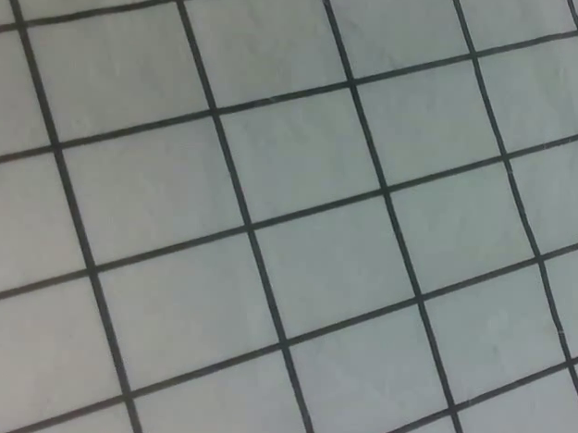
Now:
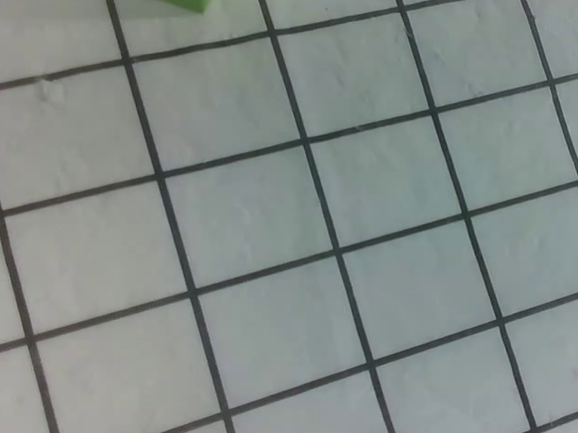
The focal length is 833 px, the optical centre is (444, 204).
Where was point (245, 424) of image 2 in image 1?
[149, 406]
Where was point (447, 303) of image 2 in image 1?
[363, 281]
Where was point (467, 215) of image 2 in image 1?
[386, 190]
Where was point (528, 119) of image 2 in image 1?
[450, 93]
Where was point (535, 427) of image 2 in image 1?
[453, 405]
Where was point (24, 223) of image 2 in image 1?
out of view
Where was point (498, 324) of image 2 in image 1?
[417, 301]
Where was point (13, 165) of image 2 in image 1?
out of view
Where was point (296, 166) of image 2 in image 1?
[205, 138]
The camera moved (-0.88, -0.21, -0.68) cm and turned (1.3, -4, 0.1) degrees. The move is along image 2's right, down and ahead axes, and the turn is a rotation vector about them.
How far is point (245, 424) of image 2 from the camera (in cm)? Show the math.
Match in image 1: (149, 406)
Lens distortion: small
Without the rotation = (149, 406) rotated by (-1.3, 4, -0.1) degrees = (212, 422)
Shift in x = 212 - 245 = -33 px
Pixels from centre = 212 - 444 = -232 px
Depth = (focal length · move right - pixels from centre · move ahead) / shift = (833 · (-0.88) - (-232) · (-0.68)) / (-33) = (-733.04 - 157.76) / (-33) = -890.8 / (-33) = 27.0 cm
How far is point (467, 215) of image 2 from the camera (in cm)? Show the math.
Match in image 1: (386, 190)
Lens distortion: small
Without the rotation = (386, 190) rotated by (-1.3, 4, -0.1) degrees = (444, 209)
Shift in x = 444 - 467 = -23 px
Pixels from centre = 444 - 444 = 0 px
Depth = (focal length · move right - pixels from centre · move ahead) / shift = (833 · (-0.88) - 0 · (-0.68)) / (-23) = (-733.04 - 0) / (-23) = -733.04 / (-23) = 31.9 cm
